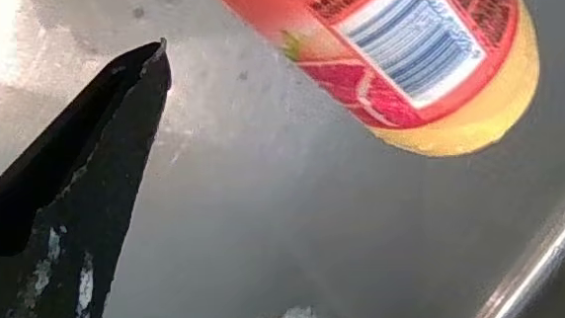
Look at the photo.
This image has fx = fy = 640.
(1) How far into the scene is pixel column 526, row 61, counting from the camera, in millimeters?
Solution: 153 millimeters
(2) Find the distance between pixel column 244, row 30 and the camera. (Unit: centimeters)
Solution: 17.5 centimeters
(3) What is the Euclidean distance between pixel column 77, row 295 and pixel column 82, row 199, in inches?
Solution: 0.5 inches
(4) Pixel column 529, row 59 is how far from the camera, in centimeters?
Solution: 15.4 centimeters
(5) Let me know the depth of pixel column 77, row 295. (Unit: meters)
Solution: 0.090 meters
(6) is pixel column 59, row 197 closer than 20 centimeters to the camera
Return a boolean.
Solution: true
